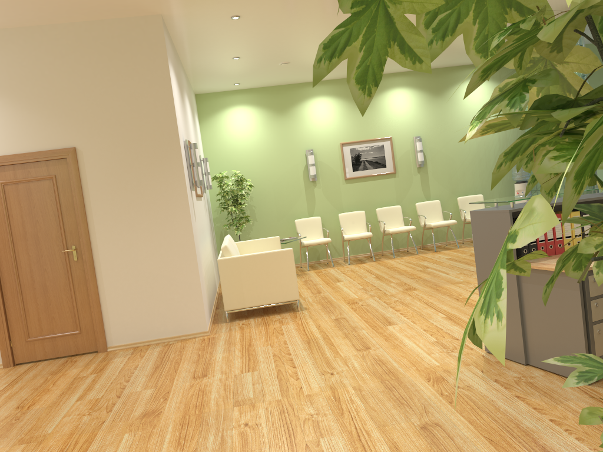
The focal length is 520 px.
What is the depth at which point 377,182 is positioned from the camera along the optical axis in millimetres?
9854

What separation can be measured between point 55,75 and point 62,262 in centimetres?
188

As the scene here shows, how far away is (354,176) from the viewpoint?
978 cm

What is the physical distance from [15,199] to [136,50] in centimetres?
193

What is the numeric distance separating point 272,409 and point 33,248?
10.8 ft

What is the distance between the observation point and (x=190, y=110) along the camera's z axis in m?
7.63

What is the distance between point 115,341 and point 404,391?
3290 millimetres

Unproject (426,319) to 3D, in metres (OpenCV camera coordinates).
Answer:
(1.20, 0.90, 5.03)

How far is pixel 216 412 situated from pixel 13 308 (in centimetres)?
300

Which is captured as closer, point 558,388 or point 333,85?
point 558,388

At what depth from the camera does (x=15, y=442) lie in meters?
3.41

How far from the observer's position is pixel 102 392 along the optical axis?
4160 mm

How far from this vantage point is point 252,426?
3192 millimetres

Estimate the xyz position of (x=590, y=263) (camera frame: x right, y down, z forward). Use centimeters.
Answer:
(21, 3, 39)

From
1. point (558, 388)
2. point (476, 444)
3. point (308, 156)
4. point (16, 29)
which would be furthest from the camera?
point (308, 156)

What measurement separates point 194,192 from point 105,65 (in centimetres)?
176

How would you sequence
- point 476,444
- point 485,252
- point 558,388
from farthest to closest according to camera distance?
1. point 485,252
2. point 558,388
3. point 476,444

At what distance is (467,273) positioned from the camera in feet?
23.0

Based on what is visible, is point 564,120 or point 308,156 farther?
point 308,156

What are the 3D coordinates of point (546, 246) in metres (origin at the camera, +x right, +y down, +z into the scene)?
(1.71, 0.15, 3.64)

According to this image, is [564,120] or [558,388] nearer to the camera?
[564,120]

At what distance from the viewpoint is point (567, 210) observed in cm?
26

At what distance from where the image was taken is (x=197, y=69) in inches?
301
